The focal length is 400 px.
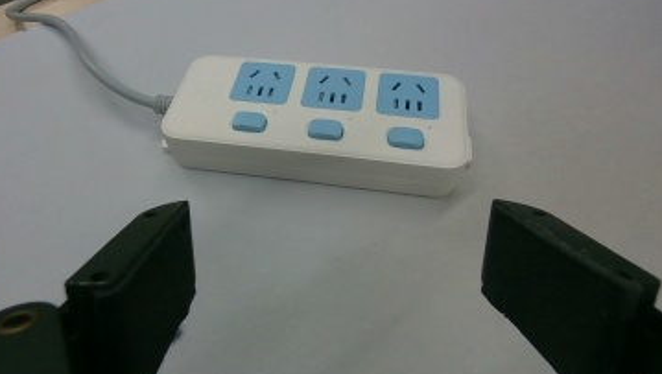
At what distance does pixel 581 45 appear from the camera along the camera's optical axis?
30.8cm

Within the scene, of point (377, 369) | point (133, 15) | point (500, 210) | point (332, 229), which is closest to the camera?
point (500, 210)

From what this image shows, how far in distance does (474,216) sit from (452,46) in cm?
14.7

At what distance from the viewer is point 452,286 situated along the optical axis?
0.650 feet

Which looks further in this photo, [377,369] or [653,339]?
[377,369]

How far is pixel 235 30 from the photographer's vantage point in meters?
0.314

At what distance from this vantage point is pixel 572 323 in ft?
0.248

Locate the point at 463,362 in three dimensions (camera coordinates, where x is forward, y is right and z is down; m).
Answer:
(0.178, 0.058, 0.077)

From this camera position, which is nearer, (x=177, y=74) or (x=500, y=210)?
(x=500, y=210)

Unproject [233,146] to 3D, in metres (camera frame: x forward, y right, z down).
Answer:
(0.211, -0.052, -0.022)

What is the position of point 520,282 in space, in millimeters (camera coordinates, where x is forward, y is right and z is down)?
(88, 41, 21)

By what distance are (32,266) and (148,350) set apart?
0.580 feet

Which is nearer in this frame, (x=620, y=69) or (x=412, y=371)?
(x=412, y=371)

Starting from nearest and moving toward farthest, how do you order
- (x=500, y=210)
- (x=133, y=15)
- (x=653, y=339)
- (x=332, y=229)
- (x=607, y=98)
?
1. (x=653, y=339)
2. (x=500, y=210)
3. (x=332, y=229)
4. (x=607, y=98)
5. (x=133, y=15)

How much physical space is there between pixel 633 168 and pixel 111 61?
1.161 feet

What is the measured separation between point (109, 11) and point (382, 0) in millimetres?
230

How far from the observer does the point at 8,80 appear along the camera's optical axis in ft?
0.919

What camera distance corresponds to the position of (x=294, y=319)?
7.34 inches

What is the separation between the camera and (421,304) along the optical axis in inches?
7.56

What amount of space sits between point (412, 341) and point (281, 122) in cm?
12.9

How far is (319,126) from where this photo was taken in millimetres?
213

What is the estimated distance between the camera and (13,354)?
0.053 m

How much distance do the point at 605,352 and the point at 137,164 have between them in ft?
0.783
